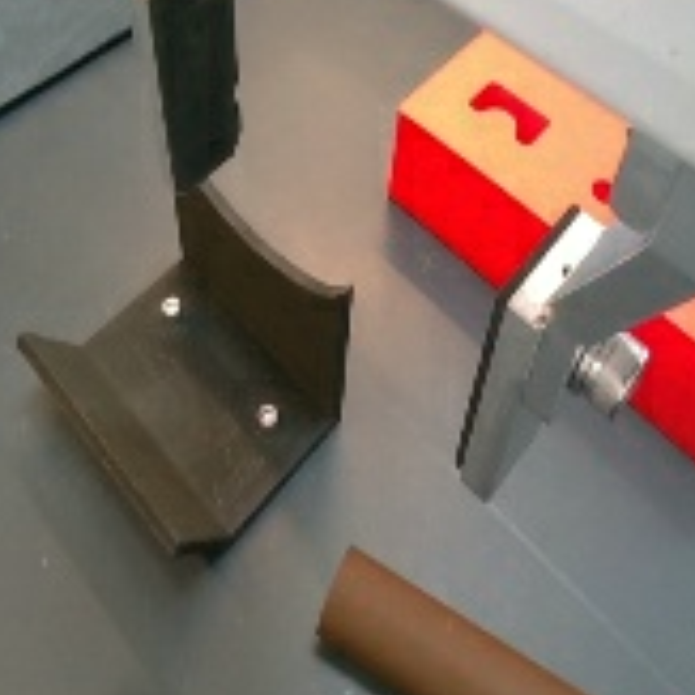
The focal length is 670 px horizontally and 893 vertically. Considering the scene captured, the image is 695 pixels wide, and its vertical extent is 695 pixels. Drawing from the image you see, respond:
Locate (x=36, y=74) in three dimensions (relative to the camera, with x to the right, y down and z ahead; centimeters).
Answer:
(-21.3, -14.0, 44.9)

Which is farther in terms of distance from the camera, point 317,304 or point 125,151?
point 125,151

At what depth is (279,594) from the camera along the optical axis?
296mm

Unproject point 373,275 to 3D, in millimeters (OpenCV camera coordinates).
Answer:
(14, -31, 395)

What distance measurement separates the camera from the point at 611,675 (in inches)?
11.43

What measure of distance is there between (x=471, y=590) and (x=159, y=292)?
20.3 cm

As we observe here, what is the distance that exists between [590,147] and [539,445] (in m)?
0.131

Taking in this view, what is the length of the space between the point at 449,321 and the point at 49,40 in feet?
1.017

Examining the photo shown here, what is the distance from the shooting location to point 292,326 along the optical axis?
32.5 centimetres

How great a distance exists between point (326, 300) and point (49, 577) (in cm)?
15.8

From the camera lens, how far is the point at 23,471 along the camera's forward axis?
31.4 centimetres

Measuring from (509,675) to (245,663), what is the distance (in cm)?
11.0

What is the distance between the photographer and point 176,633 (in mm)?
283

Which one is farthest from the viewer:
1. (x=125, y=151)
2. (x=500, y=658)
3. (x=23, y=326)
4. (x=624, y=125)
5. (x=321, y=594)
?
(x=125, y=151)

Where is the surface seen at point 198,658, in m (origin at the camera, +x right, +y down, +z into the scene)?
(-0.065, 0.101, 0.278)

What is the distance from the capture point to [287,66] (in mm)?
487

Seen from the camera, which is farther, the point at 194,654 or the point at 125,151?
the point at 125,151

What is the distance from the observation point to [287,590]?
297 millimetres

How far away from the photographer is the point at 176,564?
0.298 metres

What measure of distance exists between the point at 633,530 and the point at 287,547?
16.7 centimetres

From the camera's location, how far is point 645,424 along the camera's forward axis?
0.358 m

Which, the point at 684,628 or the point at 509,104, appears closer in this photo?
the point at 684,628

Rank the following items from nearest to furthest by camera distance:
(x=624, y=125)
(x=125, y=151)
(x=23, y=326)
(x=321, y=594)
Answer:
(x=321, y=594)
(x=23, y=326)
(x=624, y=125)
(x=125, y=151)
